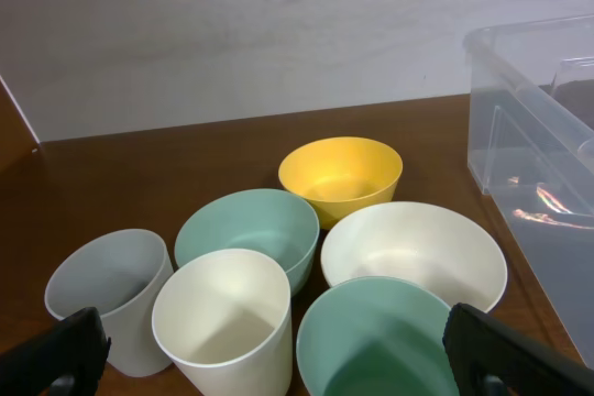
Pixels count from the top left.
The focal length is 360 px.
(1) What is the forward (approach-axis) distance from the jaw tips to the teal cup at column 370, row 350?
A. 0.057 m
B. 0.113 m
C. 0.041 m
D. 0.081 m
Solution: D. 0.081 m
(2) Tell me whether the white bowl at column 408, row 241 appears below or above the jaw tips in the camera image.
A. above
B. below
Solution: A. above
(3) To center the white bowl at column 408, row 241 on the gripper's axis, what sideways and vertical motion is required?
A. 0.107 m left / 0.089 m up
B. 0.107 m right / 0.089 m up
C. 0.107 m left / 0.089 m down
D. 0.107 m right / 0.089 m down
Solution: D. 0.107 m right / 0.089 m down
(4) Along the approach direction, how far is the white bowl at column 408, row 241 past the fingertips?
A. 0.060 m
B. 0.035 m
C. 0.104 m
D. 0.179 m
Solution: D. 0.179 m
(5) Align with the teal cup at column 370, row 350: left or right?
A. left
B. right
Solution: B. right
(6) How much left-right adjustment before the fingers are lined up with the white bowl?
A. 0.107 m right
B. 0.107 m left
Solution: A. 0.107 m right
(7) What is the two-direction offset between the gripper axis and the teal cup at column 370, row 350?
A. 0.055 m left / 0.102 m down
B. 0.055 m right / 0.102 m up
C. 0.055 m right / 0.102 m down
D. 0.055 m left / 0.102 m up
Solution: C. 0.055 m right / 0.102 m down
